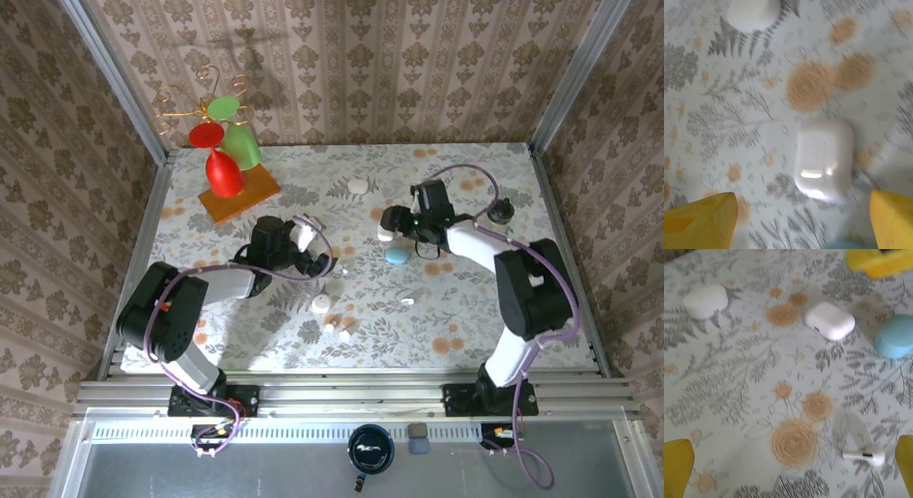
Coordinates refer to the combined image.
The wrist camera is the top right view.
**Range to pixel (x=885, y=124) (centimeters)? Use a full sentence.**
The distance from the camera to pixel (x=885, y=124) is 14.2 cm.

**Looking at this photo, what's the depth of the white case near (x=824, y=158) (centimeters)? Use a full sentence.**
Along the camera's viewing axis, the white case near (x=824, y=158) is 14.2 cm out.

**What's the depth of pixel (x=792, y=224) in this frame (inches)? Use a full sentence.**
In this image, the depth of pixel (x=792, y=224) is roughly 6.9 in.

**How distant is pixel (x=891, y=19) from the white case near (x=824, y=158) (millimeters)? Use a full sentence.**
The white case near (x=824, y=158) and pixel (x=891, y=19) sit about 117 mm from each other.

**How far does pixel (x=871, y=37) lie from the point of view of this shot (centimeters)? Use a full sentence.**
Seen from the camera, pixel (x=871, y=37) lies at a depth of 15.5 cm.

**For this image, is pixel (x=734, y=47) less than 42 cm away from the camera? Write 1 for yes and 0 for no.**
1

